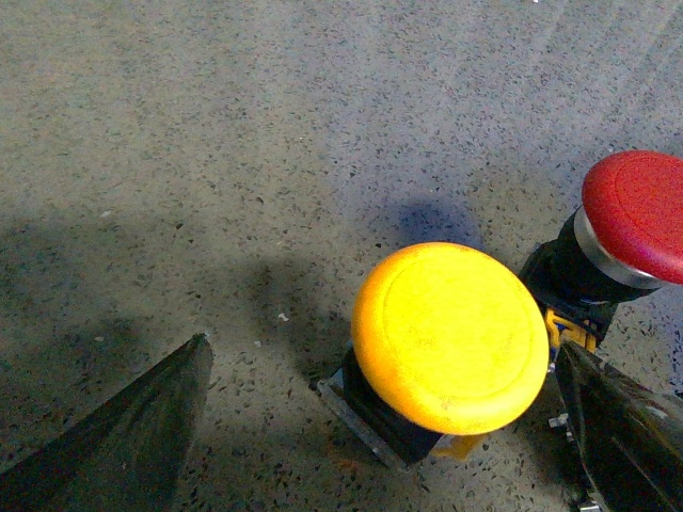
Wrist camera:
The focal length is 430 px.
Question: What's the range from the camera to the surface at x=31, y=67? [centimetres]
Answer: Looks like 22.1 cm.

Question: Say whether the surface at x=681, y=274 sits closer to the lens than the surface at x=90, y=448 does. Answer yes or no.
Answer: No.

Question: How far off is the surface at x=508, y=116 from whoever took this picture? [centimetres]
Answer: 23.0 cm, roughly.

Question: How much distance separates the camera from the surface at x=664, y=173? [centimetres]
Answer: That's 10.8 cm.

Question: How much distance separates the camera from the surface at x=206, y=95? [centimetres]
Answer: It's about 21.9 cm away.

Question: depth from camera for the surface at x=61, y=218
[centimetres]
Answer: It's about 16.9 cm away.

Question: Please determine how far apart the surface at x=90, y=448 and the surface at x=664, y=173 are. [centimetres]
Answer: My estimate is 13.9 cm.

